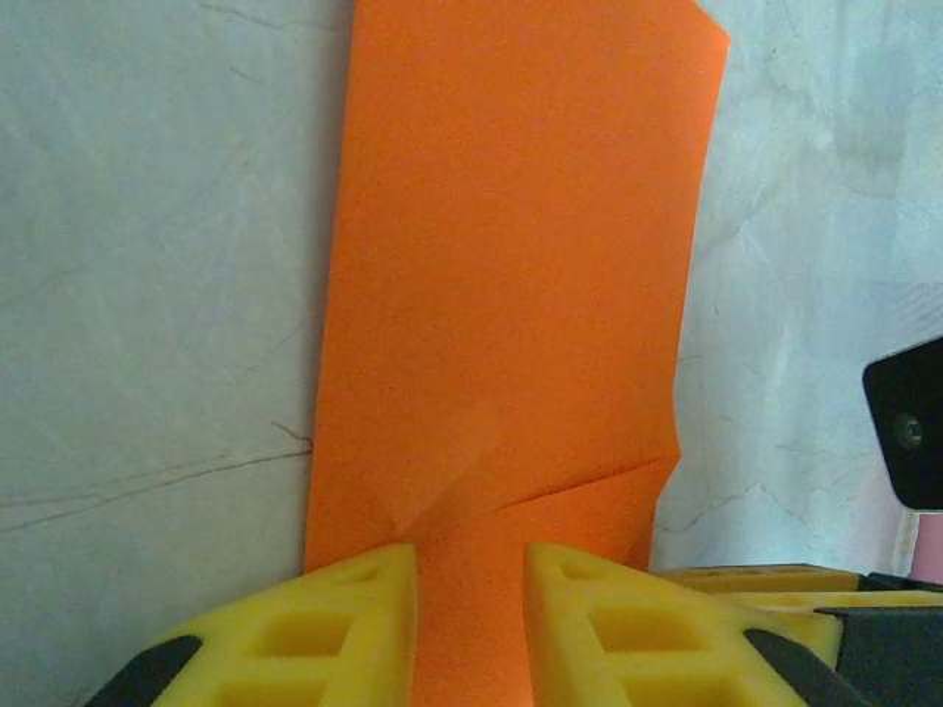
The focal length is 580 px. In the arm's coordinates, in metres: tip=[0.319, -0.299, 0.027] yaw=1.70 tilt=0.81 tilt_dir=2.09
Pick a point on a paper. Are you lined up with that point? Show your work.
Paper: pixel (525, 139)
Spot straight below the gripper: (438, 558)
Error right in the image ≈ 0.018 m
Error up in the image ≈ 0.069 m
Image right, in the arm's axes = (cos(yaw), sin(yaw)) = (cos(1.70), sin(1.70)) = (-0.129, 0.992)
Image up, in the arm's axes = (-sin(yaw), cos(yaw)) = (-0.992, -0.129)
Move = error right × image right + error up × image up = 0.018 × (-0.129, 0.992) + 0.069 × (-0.992, -0.129) = (-0.071, 0.009) m
Goal = tip + move = (0.319, -0.299) + (-0.071, 0.009) = (0.248, -0.290) m
Length of the move = √((-0.071)² + 0.009²) = 0.072 m
Lined up (within 0.02 m)? 0.072 ≥ 0.02, so no
